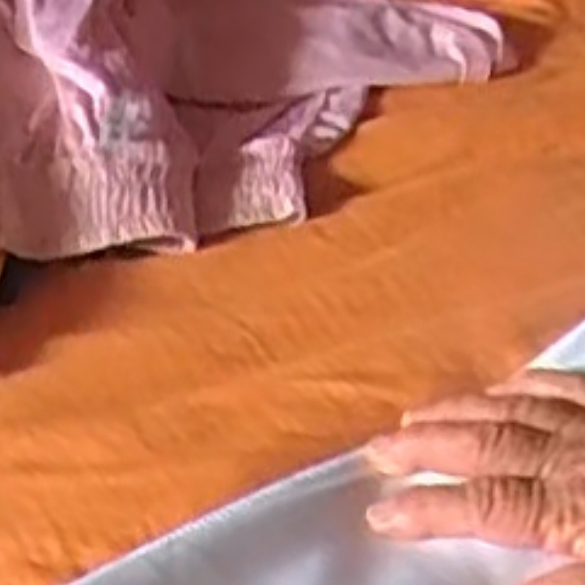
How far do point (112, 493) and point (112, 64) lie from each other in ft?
0.810

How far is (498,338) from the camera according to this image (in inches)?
22.55

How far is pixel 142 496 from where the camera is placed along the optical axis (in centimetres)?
49.6

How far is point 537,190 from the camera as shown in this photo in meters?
0.662

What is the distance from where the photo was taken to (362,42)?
2.439 ft

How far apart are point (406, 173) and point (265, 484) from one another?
0.735 ft

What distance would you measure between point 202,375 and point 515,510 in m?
0.146

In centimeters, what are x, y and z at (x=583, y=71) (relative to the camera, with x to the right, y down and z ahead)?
(15.3, -11.6, 73.8)

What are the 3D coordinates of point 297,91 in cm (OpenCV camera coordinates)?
(0.2, -10.6, 72.2)

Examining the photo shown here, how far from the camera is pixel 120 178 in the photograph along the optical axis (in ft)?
2.013

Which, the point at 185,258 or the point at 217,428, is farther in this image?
the point at 185,258

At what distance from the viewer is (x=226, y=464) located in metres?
0.512

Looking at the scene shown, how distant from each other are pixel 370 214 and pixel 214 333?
0.113 m

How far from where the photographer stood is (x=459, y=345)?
566mm

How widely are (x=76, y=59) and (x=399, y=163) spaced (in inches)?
6.54

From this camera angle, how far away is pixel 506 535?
477mm

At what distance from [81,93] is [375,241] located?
0.157 meters

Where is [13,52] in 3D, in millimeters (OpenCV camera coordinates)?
(-143, -123, 687)

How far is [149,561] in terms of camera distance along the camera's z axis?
447 mm
